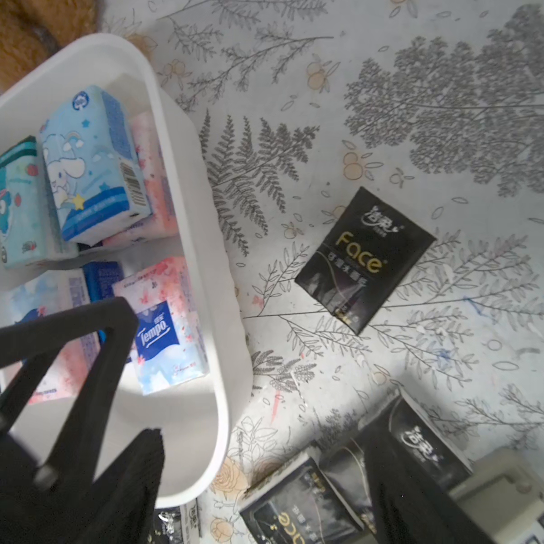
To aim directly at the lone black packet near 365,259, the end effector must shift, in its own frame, up.
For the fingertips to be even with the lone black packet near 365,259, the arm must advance 8.6 cm.
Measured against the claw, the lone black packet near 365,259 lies right.
